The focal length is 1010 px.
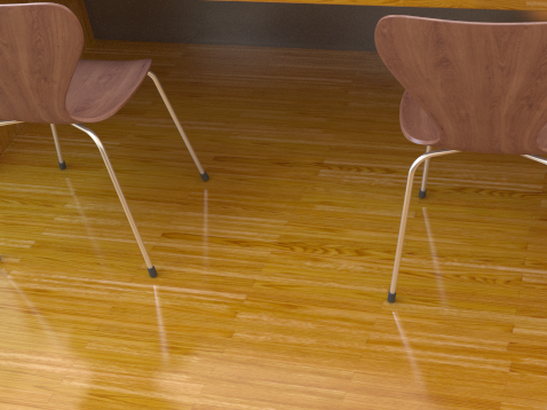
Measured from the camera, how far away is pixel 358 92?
9.33 feet

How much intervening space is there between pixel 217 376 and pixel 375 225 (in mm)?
555

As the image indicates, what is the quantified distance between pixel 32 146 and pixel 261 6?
30.5 inches

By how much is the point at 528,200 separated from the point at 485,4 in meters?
0.58

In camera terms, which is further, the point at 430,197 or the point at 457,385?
the point at 430,197

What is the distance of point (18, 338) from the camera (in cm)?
227

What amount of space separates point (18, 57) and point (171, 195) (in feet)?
2.12

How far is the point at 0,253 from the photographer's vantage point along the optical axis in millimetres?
2508

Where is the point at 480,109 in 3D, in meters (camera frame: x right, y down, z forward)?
(0.38, -0.17, 1.83)

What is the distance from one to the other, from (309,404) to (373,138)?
0.90m

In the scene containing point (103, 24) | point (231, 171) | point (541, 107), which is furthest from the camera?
point (103, 24)

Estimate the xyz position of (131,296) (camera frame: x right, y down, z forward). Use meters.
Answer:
(-0.32, 0.21, 2.32)

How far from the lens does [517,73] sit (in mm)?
1741

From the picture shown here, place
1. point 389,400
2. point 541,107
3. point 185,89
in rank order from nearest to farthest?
point 541,107
point 389,400
point 185,89

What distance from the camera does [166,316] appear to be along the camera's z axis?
225 cm

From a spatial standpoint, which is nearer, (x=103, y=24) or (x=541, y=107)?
(x=541, y=107)

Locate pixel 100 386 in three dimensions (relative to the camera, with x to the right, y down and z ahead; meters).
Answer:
(-0.36, 0.38, 2.12)

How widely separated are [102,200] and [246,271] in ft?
1.63

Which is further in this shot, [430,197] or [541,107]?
[430,197]

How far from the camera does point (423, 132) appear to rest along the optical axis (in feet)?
6.57

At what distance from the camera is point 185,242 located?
244cm

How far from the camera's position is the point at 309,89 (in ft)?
9.47

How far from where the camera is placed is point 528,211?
236 centimetres
